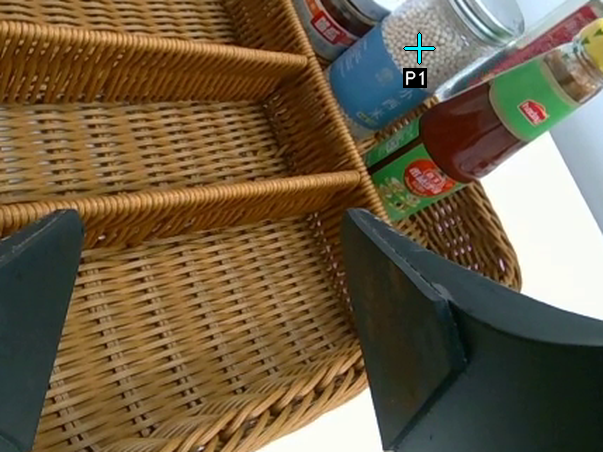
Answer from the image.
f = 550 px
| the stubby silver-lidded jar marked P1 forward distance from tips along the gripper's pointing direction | 178 mm. |
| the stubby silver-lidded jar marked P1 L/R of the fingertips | Right. |
